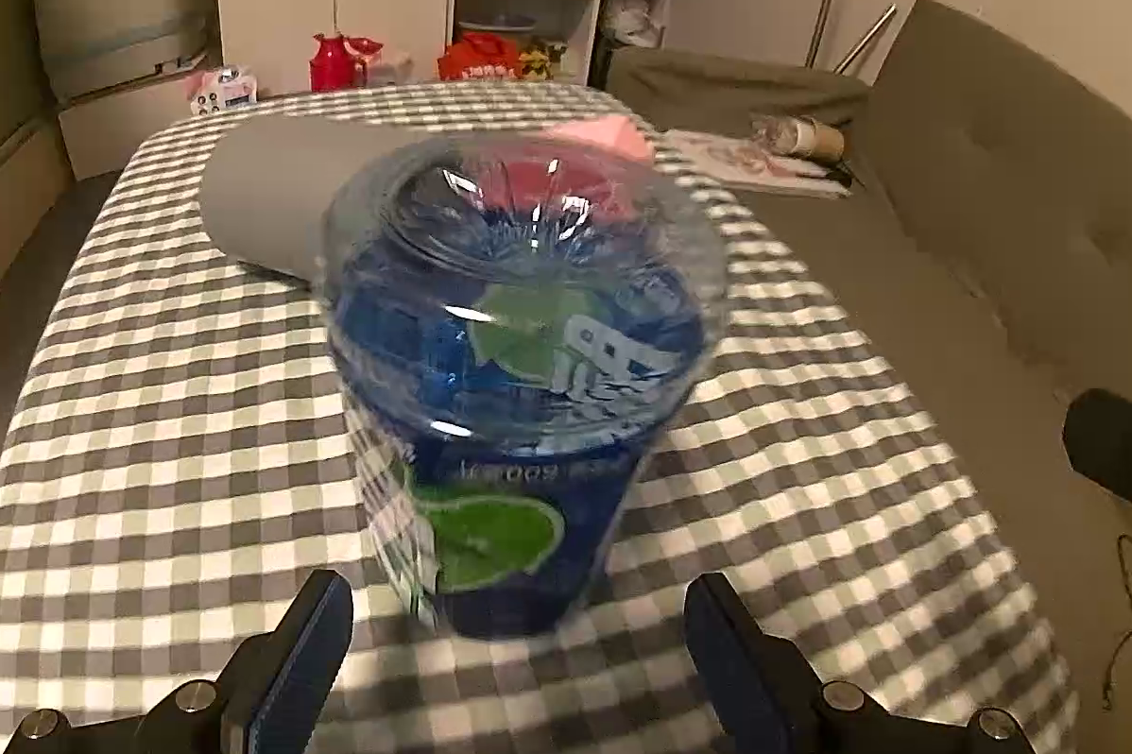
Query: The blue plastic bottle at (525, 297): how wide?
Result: 5.4 centimetres
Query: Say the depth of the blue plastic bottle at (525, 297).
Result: 8.1 centimetres
